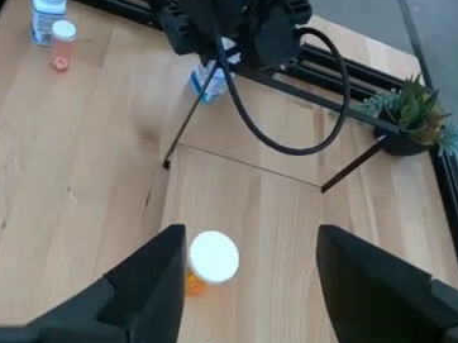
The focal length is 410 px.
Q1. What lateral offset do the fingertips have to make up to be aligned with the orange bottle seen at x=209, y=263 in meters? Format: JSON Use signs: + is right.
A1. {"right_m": -0.010}

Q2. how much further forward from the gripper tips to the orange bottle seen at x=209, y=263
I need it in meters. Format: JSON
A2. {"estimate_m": 0.207}

